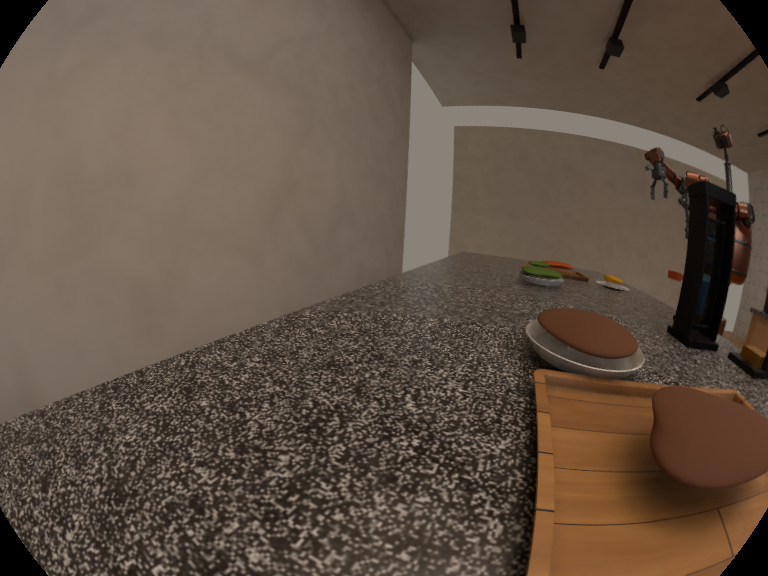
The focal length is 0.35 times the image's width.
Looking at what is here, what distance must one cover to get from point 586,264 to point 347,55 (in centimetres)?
644.4

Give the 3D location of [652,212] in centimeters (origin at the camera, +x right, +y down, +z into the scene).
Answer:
(665.0, -187.0, 400.1)

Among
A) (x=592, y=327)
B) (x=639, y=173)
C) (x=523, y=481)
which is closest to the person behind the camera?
(x=523, y=481)

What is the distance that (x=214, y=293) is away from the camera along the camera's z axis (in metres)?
1.185

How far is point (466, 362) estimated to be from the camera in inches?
19.28

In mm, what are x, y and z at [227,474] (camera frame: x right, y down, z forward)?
(-166, 198, 200)

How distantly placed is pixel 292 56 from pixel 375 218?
5.589ft

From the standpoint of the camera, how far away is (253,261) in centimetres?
139.5

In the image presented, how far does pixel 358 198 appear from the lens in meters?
2.274

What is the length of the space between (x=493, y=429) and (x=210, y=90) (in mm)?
1642

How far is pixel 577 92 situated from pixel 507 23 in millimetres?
2129

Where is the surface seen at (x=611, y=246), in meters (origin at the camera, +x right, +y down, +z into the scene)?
(5.516, -1.006, 4.758)

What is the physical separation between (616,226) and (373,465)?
731.8 cm

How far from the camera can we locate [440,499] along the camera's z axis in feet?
0.660

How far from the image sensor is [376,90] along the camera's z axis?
218.0 centimetres

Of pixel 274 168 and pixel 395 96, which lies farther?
pixel 395 96

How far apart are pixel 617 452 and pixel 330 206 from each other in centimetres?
206.2

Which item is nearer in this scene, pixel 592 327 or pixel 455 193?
pixel 592 327

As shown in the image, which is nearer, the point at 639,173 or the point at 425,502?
the point at 425,502

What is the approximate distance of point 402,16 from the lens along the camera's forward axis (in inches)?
82.41

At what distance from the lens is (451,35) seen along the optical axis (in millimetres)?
2387

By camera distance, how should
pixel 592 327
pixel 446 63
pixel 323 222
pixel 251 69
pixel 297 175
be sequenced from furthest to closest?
pixel 446 63
pixel 323 222
pixel 297 175
pixel 251 69
pixel 592 327

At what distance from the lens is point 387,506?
7.64 inches
